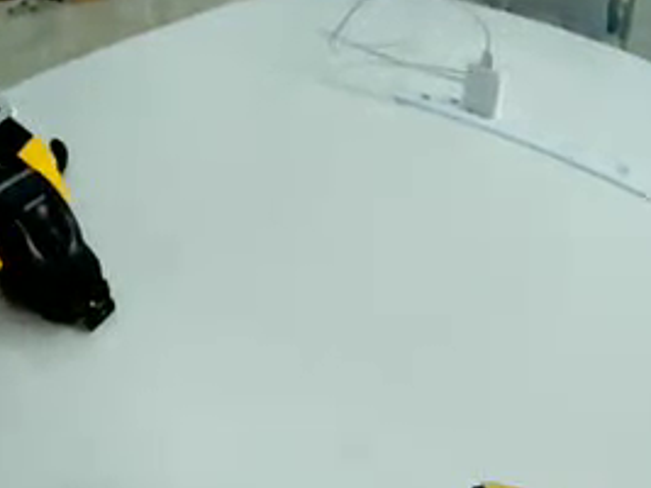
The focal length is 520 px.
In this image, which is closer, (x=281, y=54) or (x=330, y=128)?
(x=330, y=128)

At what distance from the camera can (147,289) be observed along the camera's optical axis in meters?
0.306

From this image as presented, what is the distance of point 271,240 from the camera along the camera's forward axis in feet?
1.152

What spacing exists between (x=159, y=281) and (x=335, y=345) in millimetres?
117

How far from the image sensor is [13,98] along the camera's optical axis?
527 mm

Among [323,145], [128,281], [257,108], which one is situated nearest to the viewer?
[128,281]

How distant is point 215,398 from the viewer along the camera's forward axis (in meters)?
0.251

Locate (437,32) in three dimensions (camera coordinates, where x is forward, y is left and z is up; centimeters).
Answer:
(78.0, -19.7, 33.2)

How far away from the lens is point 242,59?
2.043 ft

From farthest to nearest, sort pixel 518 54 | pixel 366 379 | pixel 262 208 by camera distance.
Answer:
1. pixel 518 54
2. pixel 262 208
3. pixel 366 379

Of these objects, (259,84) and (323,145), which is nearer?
(323,145)

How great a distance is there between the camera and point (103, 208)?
0.367 m

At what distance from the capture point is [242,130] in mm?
473

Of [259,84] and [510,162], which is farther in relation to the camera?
[259,84]

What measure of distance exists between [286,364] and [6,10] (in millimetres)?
4327

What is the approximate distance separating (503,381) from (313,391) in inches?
4.27

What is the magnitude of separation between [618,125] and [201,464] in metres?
0.599

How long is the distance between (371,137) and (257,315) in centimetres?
24.1

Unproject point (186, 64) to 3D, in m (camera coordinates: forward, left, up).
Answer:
(0.611, 0.169, 0.229)

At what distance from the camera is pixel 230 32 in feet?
2.356

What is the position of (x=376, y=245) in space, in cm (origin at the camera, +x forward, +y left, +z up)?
(35.4, -3.5, -0.1)

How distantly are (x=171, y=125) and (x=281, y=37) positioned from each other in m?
0.309

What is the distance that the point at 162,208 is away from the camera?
1.212ft
